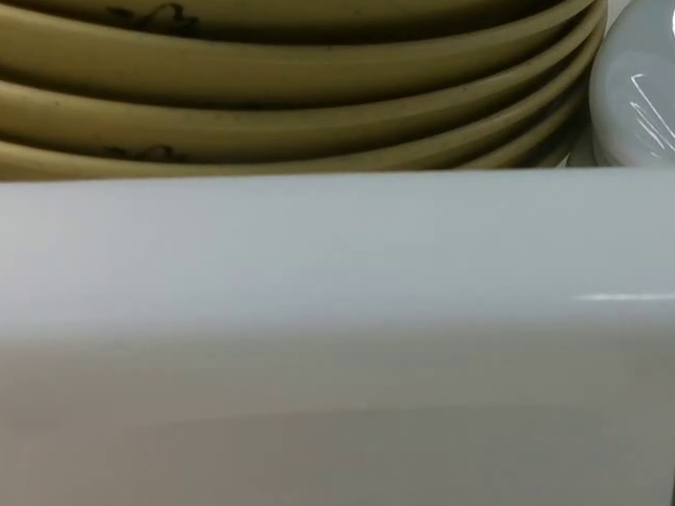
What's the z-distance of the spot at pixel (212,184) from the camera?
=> 13.3 cm
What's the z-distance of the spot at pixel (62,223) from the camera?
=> 12.8 cm
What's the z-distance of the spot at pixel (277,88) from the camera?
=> 18.2 cm
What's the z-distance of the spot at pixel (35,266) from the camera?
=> 12.3 cm
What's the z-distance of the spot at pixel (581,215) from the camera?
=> 12.3 cm
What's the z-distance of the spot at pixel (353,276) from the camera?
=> 11.8 cm
